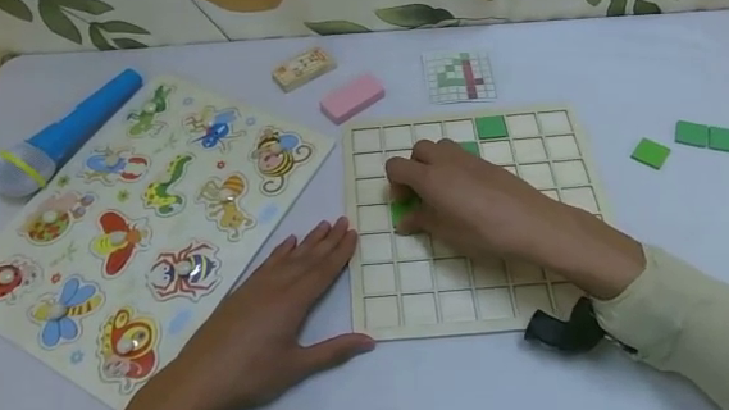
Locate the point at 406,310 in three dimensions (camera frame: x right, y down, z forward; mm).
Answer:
(33, 90, 502)

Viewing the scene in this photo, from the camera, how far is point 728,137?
1.785 ft

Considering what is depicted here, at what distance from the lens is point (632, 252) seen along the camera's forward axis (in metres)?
0.411

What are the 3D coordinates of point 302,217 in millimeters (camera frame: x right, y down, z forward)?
(-54, 11, 547)

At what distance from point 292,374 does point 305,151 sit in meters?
0.220

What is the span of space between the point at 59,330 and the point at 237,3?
36.9cm

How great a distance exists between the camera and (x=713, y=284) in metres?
0.383

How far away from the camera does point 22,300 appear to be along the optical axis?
1.764 feet

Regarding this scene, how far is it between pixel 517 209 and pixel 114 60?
0.482 metres

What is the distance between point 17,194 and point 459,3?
0.474 m

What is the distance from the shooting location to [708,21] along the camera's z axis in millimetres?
608

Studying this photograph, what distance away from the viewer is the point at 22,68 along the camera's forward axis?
2.195ft

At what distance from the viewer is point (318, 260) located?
512mm

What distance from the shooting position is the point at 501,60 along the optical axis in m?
0.606

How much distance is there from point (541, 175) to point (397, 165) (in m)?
0.141

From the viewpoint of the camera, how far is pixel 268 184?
1.859ft

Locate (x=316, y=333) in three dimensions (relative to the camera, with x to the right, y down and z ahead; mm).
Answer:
(-36, 106, 493)
